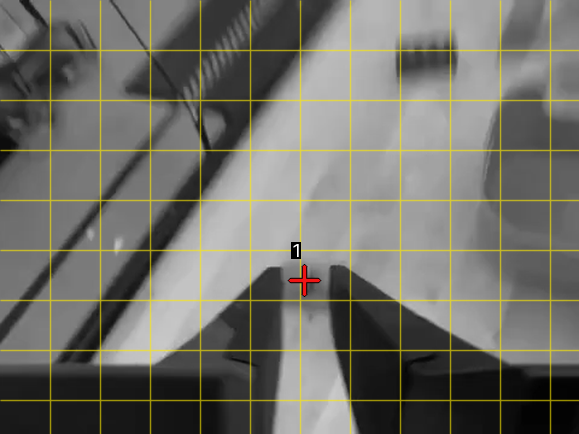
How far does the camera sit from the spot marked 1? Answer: 12.0 inches.
